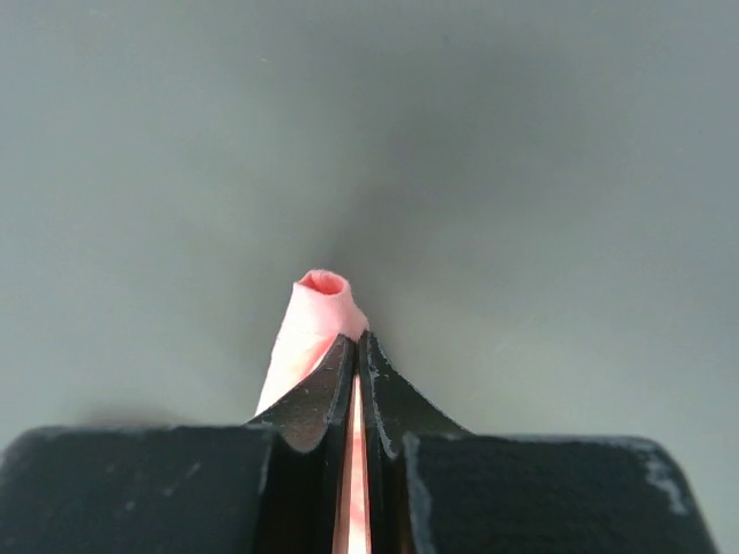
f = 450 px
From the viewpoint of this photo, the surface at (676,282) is 15.1 centimeters away.
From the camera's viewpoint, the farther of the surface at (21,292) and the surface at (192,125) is the surface at (21,292).
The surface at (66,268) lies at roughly 26.6 centimeters from the camera.
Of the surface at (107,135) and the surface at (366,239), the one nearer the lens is the surface at (366,239).
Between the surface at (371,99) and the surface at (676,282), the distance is 12.3 centimeters.
